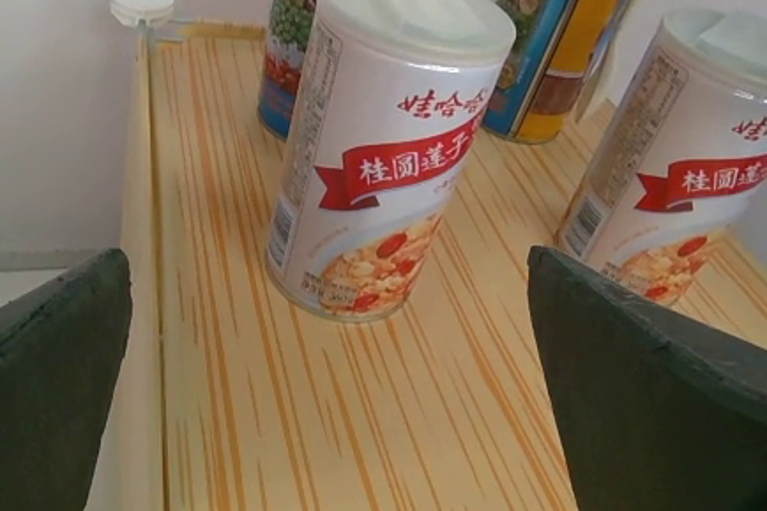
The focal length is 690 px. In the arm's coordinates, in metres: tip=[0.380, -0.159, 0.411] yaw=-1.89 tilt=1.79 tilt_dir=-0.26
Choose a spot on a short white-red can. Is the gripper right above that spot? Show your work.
Short white-red can: pixel (409, 48)
Going straight down, the gripper lands at: (251, 485)
Offset right in the image ≈ 0.020 m
Offset up in the image ≈ 0.077 m
Image right, in the arm's axes = (cos(yaw), sin(yaw)) = (cos(-1.89), sin(-1.89)) = (-0.314, -0.949)
Image up, in the arm's axes = (-sin(yaw), cos(yaw)) = (0.949, -0.314)
Move = offset right × image right + offset up × image up = 0.020 × (-0.314, -0.949) + 0.077 × (0.949, -0.314) = (0.067, -0.043) m
New position = tip + move = (0.380, -0.159) + (0.067, -0.043) = (0.447, -0.202) m
Length of the move = √(0.067² + (-0.043)²) = 0.080 m
Lined up (within 0.02 m)? 0.080 ≥ 0.02, so no
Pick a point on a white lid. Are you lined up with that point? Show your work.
White lid: pixel (396, 4)
Going straight down, the gripper lands at: (251, 485)
Offset right in the image ≈ 0.016 m
Offset up in the image ≈ 0.095 m
Image right, in the arm's axes = (cos(yaw), sin(yaw)) = (cos(-1.89), sin(-1.89)) = (-0.314, -0.949)
Image up, in the arm's axes = (-sin(yaw), cos(yaw)) = (0.949, -0.314)
Move = offset right × image right + offset up × image up = 0.016 × (-0.314, -0.949) + 0.095 × (0.949, -0.314) = (0.085, -0.045) m
New position = tip + move = (0.380, -0.159) + (0.085, -0.045) = (0.465, -0.204) m
Length of the move = √(0.085² + (-0.045)²) = 0.096 m
Lined up (within 0.02 m)? 0.096 ≥ 0.02, so no
